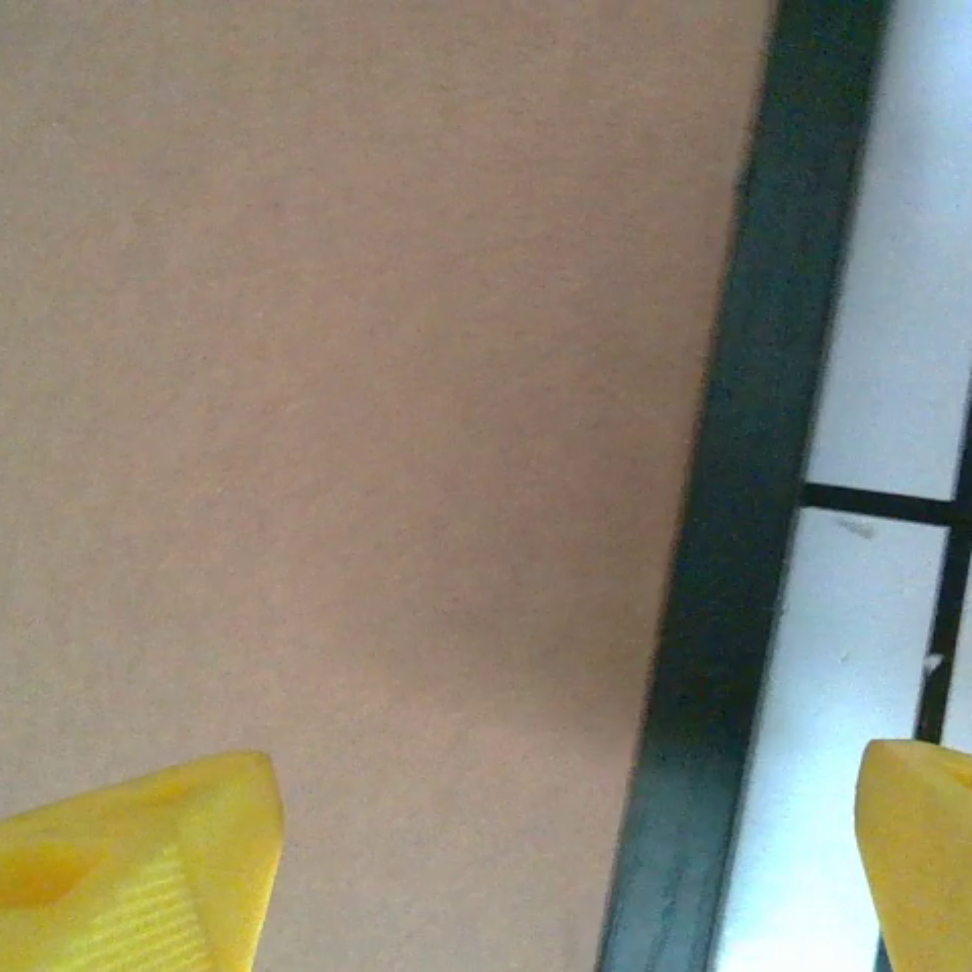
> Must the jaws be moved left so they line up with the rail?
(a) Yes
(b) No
(b)
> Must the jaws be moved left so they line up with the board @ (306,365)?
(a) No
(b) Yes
(b)
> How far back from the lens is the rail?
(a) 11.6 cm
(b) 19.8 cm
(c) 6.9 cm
(a)
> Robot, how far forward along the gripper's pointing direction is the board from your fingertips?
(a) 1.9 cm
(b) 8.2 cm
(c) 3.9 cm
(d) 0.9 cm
(b)
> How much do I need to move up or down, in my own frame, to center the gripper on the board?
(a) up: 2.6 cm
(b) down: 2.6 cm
(a)
